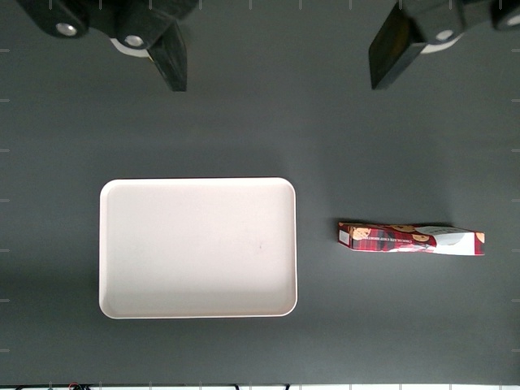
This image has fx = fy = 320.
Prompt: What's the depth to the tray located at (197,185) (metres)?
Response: Maybe 0.622 m.

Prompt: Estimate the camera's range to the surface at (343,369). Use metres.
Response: Maybe 0.609 m.

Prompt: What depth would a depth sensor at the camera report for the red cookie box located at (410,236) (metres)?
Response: I'd say 0.555 m.

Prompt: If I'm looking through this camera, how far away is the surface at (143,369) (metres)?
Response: It's roughly 0.601 m from the lens.

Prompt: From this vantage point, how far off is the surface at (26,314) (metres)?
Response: It's roughly 0.600 m from the lens.

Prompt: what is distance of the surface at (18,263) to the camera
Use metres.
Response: It's 0.605 m away.

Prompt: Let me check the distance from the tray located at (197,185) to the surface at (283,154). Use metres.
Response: Estimated: 0.181 m.

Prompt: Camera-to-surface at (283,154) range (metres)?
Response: Somewhere near 0.628 m.

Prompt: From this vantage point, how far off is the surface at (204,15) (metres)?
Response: 0.639 m or so.

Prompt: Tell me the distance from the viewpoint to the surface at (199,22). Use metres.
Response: Its depth is about 0.638 m.

